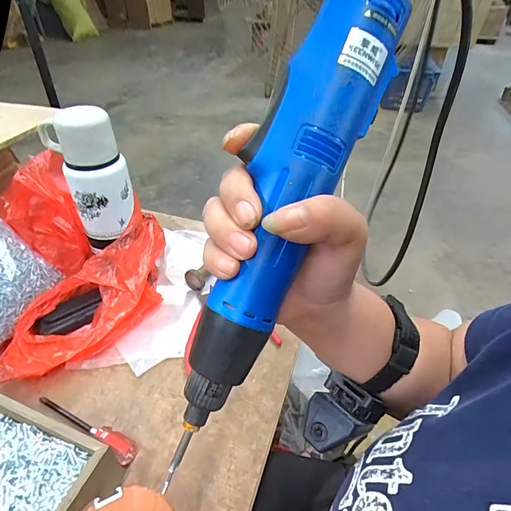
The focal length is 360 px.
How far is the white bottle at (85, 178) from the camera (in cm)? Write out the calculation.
Edge pixels: (60, 108), (119, 236)
Actual size ≈ 18.1 cm
Apparent size = √((119 - 60)² + (236 - 108)²) = 141 px
Distance = focal length · actual size / apparent size = 360 · 18.1 / 141 = 46.2 cm
